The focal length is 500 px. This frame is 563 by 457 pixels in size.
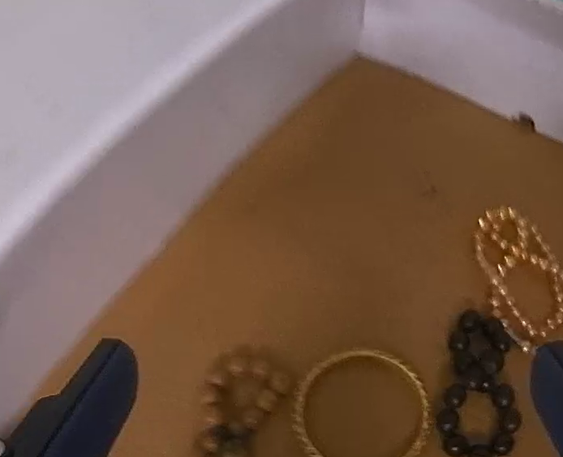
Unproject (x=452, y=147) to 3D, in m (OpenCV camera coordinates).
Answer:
(0.114, -0.054, 0.317)

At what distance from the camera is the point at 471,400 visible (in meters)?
0.228

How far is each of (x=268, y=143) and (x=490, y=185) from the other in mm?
148

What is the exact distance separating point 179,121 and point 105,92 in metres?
0.185

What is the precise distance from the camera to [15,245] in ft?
0.686

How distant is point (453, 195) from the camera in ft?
0.970

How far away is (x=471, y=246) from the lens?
27.5cm

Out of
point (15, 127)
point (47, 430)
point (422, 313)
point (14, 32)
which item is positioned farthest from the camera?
point (14, 32)

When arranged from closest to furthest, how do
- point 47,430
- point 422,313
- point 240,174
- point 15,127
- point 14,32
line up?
point 47,430, point 422,313, point 240,174, point 15,127, point 14,32

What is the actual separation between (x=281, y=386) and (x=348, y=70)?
0.785 feet

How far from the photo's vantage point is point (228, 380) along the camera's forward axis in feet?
0.802

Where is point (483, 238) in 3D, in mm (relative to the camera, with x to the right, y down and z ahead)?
(118, 7, 277)

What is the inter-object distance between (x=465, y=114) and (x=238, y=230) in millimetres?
181

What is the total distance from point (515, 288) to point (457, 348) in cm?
5.2

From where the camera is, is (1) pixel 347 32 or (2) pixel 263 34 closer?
(2) pixel 263 34

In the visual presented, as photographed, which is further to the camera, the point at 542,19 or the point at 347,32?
the point at 347,32

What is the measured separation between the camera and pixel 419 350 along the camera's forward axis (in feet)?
0.800

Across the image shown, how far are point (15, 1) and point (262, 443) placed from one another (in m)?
0.603

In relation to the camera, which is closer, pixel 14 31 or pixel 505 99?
pixel 505 99

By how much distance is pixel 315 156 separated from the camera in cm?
32.0

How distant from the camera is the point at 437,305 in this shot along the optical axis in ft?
0.842

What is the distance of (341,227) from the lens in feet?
0.949

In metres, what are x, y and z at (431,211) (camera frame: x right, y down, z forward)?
(0.089, -0.010, 0.290)
